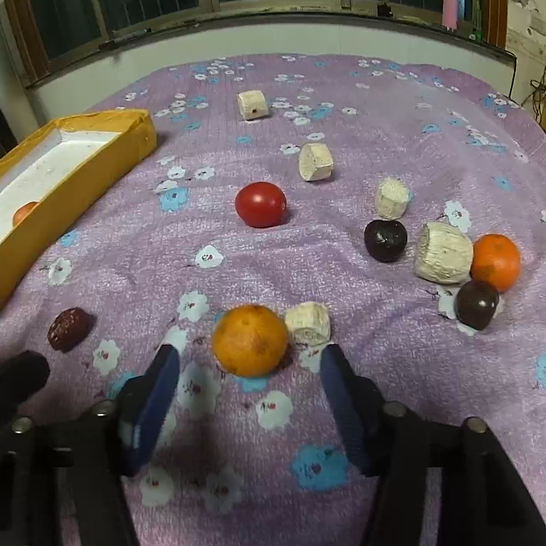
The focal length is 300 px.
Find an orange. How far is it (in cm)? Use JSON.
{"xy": [250, 338], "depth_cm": 11.3}
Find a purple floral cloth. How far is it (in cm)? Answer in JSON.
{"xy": [250, 493], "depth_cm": 9.4}
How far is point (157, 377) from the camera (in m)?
0.090
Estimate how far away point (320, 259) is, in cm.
16.2
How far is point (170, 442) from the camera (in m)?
0.110
